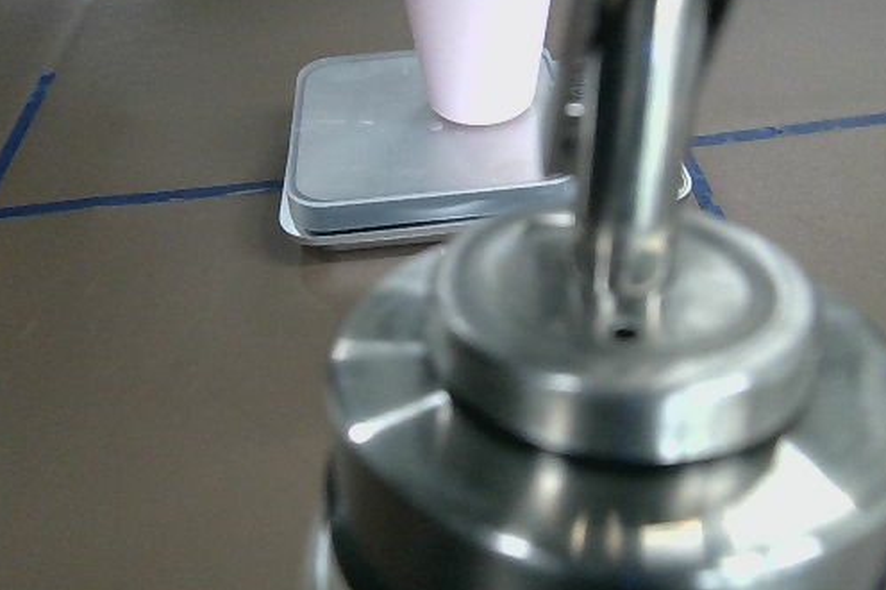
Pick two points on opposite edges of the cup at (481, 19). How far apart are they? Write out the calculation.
Actual span ≈ 6.4 cm
Opposite edges: (409, 19), (545, 19)
Span in the image = 545 - 409 = 136 px
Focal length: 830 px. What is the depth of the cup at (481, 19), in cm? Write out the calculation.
Distance from the camera = focal length × actual span / span in the image = 830 × 6.4 / 136 = 39.1 cm
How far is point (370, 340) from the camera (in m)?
0.19
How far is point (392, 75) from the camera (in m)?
0.47
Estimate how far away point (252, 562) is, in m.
0.30
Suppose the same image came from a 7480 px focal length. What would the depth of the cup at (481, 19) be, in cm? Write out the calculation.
Distance from the camera = focal length × actual span / span in the image = 7480 × 6.4 / 136 = 352.0 cm
